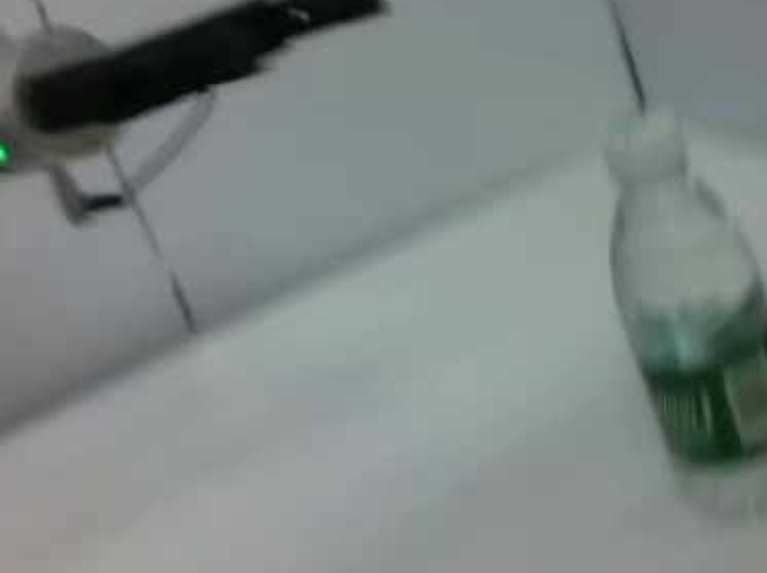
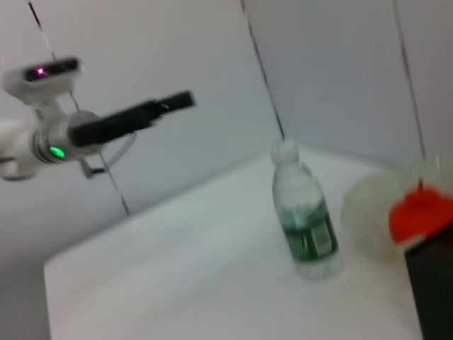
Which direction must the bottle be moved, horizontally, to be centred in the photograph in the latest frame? left
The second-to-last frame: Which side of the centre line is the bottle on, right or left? right
